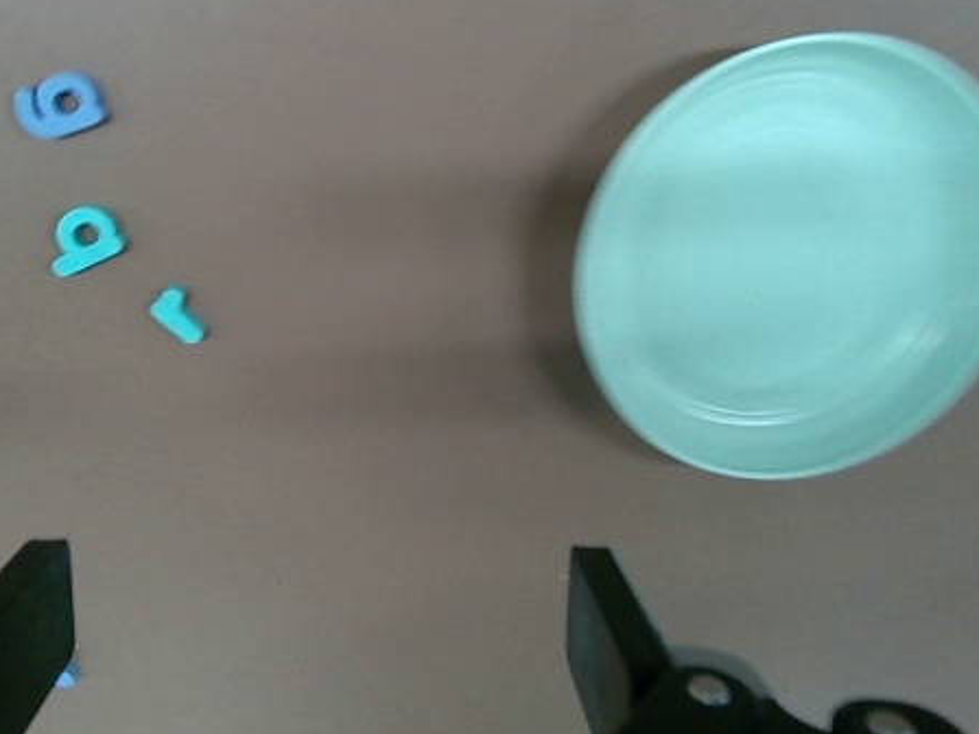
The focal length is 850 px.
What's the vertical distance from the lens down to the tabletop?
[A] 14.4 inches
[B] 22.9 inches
[A]

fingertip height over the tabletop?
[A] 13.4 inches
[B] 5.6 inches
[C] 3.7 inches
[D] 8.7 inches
[D]

